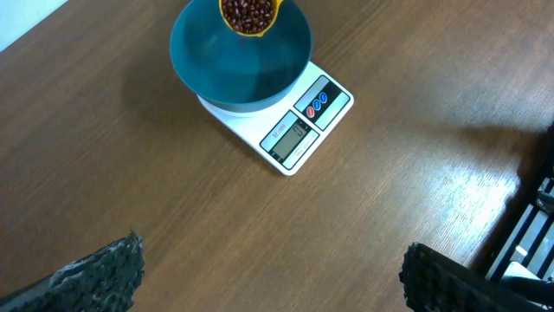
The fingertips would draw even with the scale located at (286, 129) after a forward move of 29.6 cm.
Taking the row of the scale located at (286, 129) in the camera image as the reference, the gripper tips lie below it.
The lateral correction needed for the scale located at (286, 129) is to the right.
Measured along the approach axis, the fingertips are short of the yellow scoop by 27.3 cm.
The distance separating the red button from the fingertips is 32.1 cm.
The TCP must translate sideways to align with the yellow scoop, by 2.3 cm left.
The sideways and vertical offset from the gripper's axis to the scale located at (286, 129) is 1.2 cm right and 6.6 cm down.
